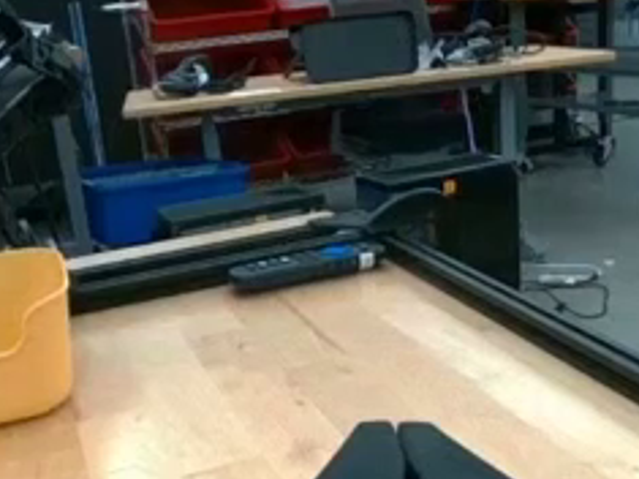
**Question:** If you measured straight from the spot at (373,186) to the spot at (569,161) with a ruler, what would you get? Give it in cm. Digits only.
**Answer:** 260.0

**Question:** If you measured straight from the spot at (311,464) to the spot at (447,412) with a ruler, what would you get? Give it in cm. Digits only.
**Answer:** 9.0

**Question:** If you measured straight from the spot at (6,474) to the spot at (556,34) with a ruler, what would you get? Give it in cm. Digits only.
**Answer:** 370.5

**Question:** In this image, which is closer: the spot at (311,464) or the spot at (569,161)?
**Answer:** spot at (311,464)

